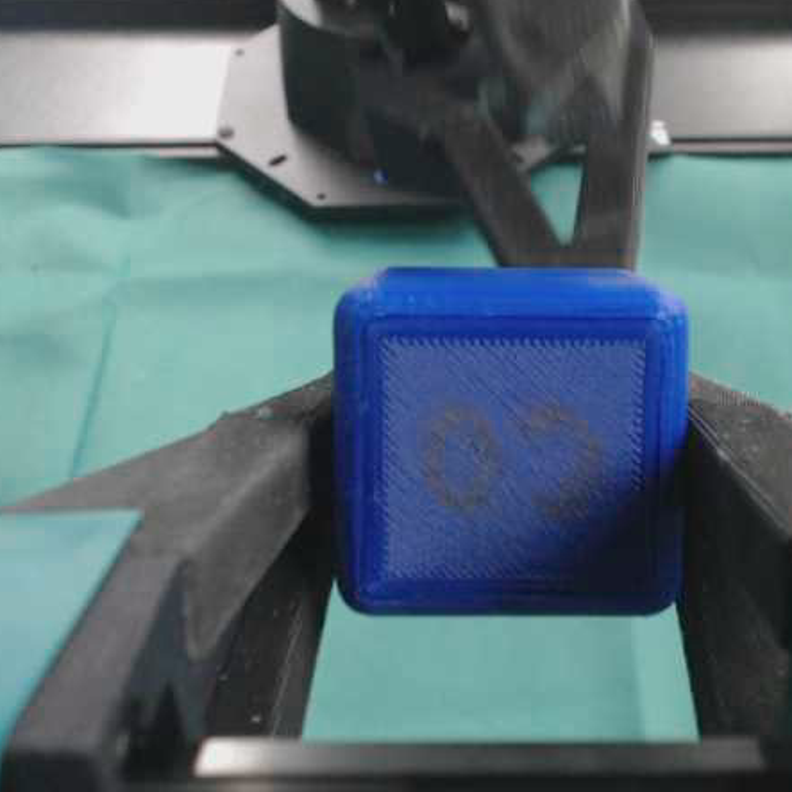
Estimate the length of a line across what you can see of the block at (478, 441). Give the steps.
Physical size ≈ 4.1 cm
Edges: (335, 441), (683, 441)
Apparent size = 683 - 335 = 348 px
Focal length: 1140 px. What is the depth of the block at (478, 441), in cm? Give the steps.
Distance = focal length · physical size / apparent size = 1140 · 4.1 / 348 = 13.4 cm
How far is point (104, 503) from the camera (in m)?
0.10
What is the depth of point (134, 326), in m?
0.55
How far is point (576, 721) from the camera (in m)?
0.42
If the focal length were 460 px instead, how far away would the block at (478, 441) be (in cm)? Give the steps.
Distance = focal length · physical size / apparent size = 460 · 4.1 / 348 = 5.4 cm
